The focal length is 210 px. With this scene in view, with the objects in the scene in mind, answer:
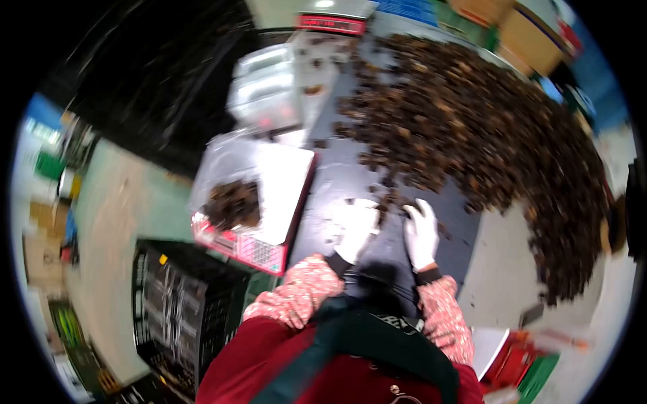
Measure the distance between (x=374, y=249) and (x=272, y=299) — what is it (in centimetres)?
27.8

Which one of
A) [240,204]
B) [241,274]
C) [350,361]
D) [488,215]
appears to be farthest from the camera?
[241,274]

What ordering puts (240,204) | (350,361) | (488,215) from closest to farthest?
(350,361)
(240,204)
(488,215)

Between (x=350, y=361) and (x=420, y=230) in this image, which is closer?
(x=350, y=361)

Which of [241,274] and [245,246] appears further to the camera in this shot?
[241,274]

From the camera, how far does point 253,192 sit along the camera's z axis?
408 millimetres

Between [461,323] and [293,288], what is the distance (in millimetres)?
358

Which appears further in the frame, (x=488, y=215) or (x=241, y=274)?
(x=241, y=274)

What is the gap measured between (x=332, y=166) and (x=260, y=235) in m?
0.262

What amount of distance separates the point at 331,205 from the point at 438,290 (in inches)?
13.16

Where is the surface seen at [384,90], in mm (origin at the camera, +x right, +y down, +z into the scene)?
(174, -369, 534)

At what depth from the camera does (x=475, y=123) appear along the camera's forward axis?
1.591ft

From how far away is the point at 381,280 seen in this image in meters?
0.486

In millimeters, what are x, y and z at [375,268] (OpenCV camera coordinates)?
(122, 143, 495)

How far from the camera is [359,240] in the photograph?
40.4 centimetres

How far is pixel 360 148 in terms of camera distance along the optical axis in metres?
0.549

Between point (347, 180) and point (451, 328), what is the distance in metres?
0.440

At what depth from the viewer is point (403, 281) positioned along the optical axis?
473 mm

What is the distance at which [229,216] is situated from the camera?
406 millimetres

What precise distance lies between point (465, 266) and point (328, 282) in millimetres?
397

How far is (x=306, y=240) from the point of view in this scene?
521mm

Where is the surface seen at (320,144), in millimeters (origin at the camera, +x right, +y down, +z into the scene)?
(-20, -187, 559)

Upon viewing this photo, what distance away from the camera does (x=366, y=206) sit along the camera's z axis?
0.433 m
